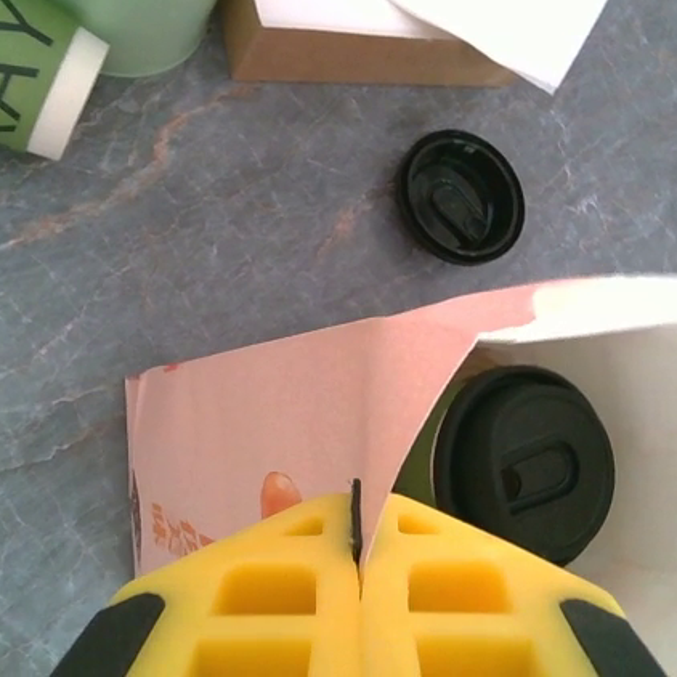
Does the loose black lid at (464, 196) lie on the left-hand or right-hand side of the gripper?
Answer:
right
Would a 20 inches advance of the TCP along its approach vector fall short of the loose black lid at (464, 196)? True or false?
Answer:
false
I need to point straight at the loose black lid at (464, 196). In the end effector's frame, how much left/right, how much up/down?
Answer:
right by 2.7 inches, down by 2.1 inches
